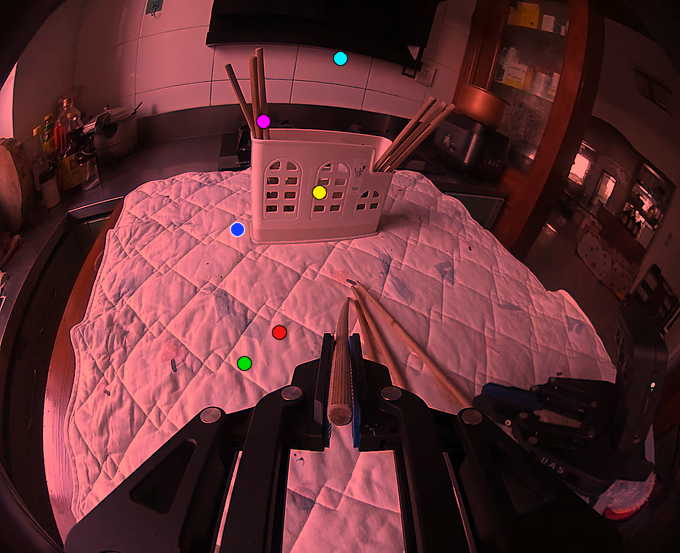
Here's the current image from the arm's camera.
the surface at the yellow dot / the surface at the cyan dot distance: 94 cm.
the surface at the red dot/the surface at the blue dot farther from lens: The surface at the blue dot.
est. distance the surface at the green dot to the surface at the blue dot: 22 cm.
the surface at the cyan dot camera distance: 81 cm.
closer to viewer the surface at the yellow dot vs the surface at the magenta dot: The surface at the magenta dot.
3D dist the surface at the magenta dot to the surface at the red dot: 22 cm.
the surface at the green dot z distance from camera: 21 cm.
